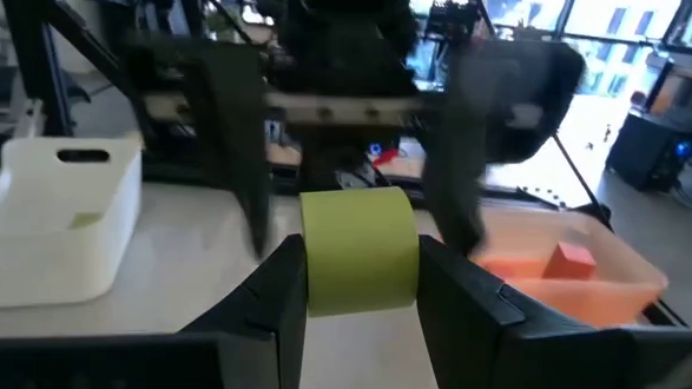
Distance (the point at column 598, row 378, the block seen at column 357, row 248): 2 inches
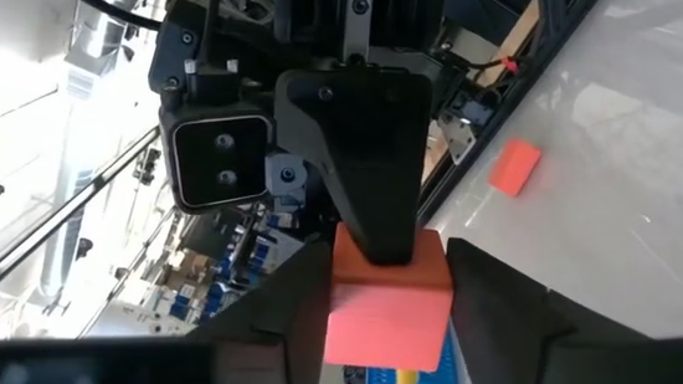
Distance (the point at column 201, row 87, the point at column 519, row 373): 8 inches
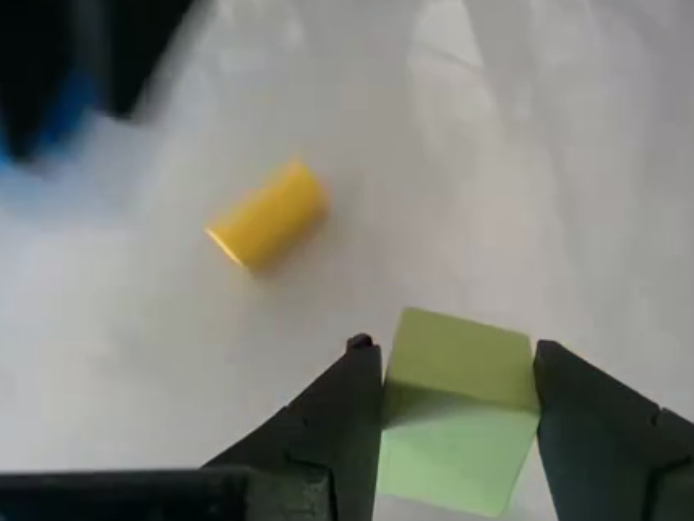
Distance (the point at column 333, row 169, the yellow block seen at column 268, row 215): 2 inches
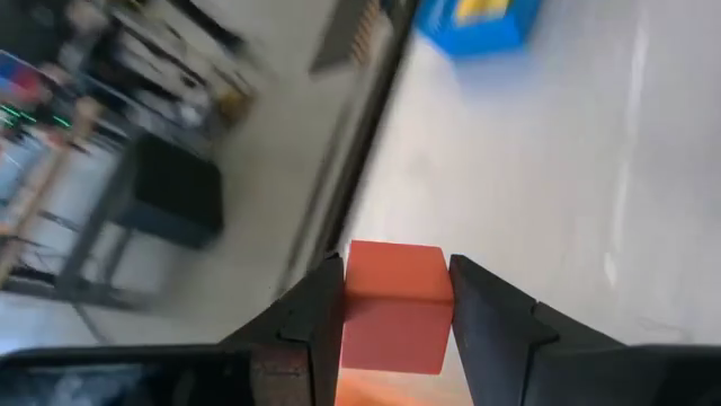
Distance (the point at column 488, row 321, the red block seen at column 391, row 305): 1 inch
